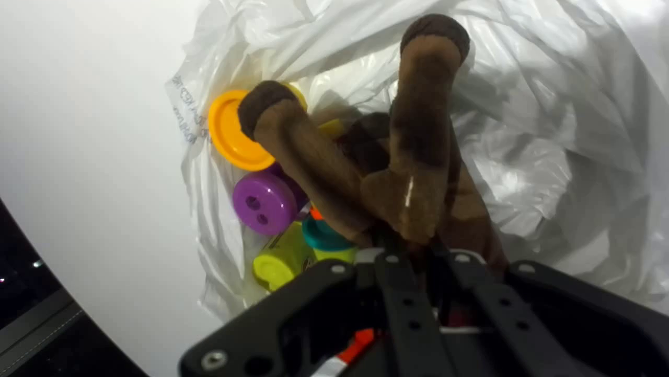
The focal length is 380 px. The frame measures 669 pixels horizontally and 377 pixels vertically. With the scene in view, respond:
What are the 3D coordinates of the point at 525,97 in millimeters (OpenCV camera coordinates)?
(103, -51, 209)

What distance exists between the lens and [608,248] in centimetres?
22.4

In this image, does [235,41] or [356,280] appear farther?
[235,41]

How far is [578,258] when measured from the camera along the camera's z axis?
242 millimetres

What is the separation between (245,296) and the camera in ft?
0.91

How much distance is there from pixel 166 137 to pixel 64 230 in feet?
0.94

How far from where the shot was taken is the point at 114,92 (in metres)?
0.35

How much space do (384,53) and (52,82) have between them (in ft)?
1.13

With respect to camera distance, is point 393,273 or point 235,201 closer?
point 393,273

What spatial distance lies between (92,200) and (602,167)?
0.50 meters

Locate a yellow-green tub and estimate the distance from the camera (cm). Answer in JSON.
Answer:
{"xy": [283, 261], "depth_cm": 26.9}

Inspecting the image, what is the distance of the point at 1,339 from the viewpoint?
0.71 meters

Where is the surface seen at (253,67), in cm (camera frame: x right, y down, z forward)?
(-5.1, -7.6, 23.7)

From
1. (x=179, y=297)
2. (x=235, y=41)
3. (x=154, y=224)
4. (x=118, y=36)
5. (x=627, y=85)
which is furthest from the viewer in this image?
(x=179, y=297)

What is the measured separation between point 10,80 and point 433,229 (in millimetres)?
475

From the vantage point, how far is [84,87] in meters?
0.36

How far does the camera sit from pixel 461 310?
11.0 cm

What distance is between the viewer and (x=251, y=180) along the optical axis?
0.811ft

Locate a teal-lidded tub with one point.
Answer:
(326, 235)

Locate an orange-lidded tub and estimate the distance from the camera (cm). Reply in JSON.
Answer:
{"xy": [229, 134], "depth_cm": 24.3}

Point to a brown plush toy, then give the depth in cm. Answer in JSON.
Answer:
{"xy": [416, 167], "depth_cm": 14.8}
